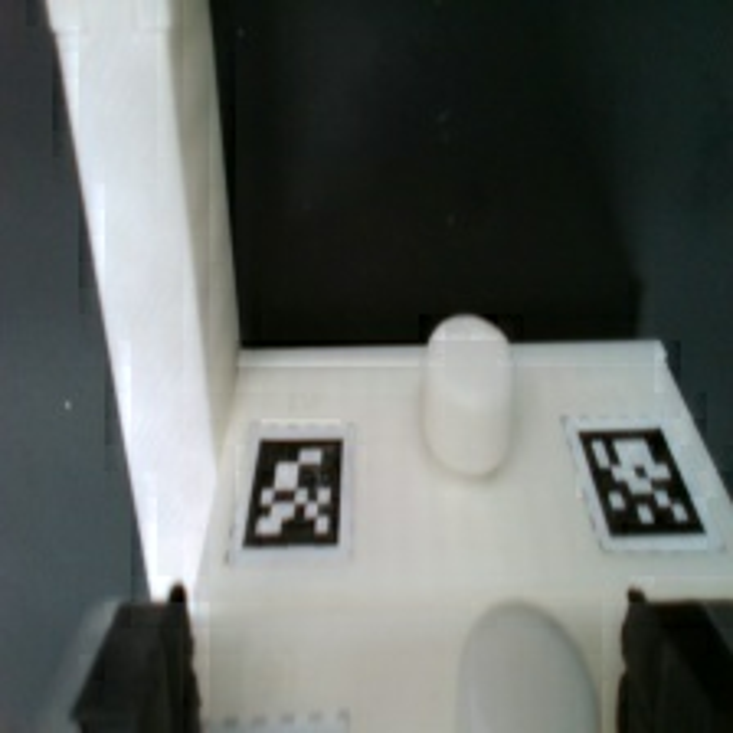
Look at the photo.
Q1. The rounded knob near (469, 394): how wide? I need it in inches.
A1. 0.8 inches

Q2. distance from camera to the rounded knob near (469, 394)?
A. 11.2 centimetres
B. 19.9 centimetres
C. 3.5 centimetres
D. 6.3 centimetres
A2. A

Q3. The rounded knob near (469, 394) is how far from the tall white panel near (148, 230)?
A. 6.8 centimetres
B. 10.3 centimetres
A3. A

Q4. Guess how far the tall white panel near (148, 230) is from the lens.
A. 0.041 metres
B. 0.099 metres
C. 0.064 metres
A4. B

